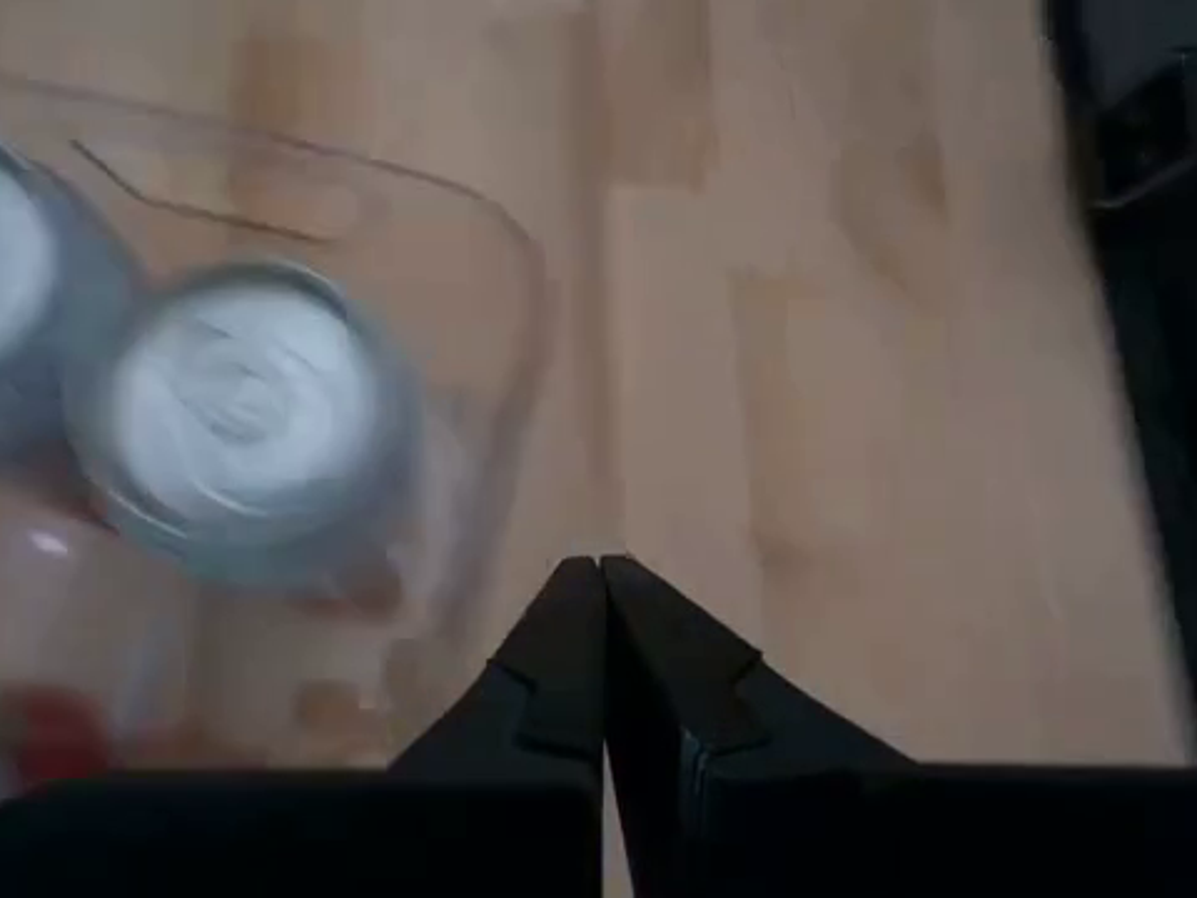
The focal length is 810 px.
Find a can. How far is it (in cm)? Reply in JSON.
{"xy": [243, 397], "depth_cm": 14.5}
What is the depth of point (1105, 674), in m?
0.28
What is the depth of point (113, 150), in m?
0.29
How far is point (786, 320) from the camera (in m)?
0.30
